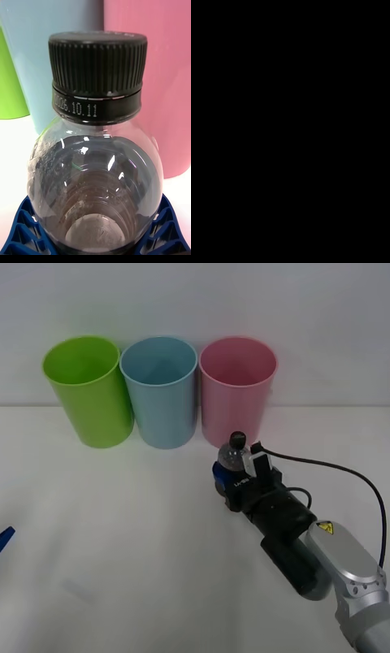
[request] The spot at (174, 99) is how far from the camera?
a) 31 centimeters b) 15 centimeters
[reply] b)
[request] which is nearer, the spot at (153, 40) or the spot at (9, 107)
a) the spot at (153, 40) b) the spot at (9, 107)
[reply] a)
[request] From the spot at (173, 25), how far is the spot at (20, 72)?
a) 10 centimeters b) 14 centimeters c) 30 centimeters d) 20 centimeters
[reply] d)
